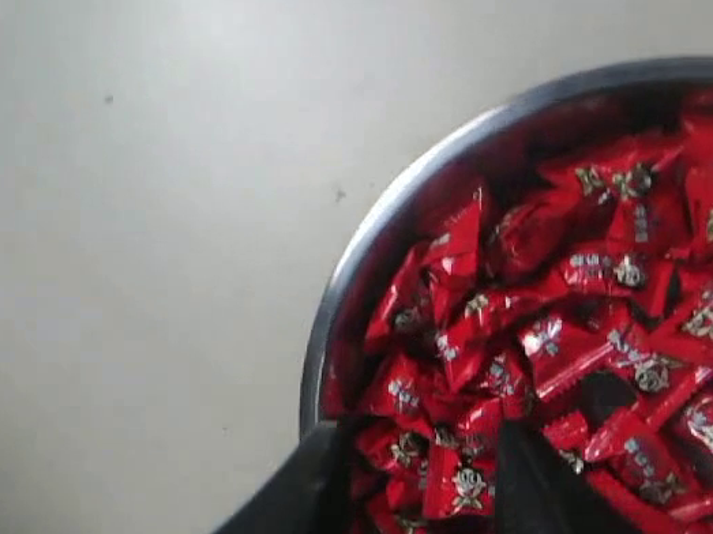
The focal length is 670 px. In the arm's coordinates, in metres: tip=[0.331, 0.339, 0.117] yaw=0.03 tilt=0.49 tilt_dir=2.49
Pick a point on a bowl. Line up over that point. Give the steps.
Bowl: pixel (560, 113)
Going straight down, the gripper lands at: (549, 371)
Error right in the image ~ 0.002 m
Error up in the image ~ 0.083 m
Image right, in the arm's axes = (cos(yaw), sin(yaw)) = (cos(0.03), sin(0.03)) = (1.000, 0.030)
Image up, in the arm's axes = (-sin(yaw), cos(yaw)) = (-0.030, 1.000)
Move = error right * image right + error up * image up = 0.002 * (1.000, 0.030) + 0.083 * (-0.030, 1.000) = (0.000, 0.083) m
Target = tip + move = (0.331, 0.339) + (0.000, 0.083) = (0.331, 0.422) m
Distance to move = sqrt(0.000**2 + 0.083**2) = 0.083 m
Lined up to begin with (within 0.02 m)? 0.083 >= 0.02, so no
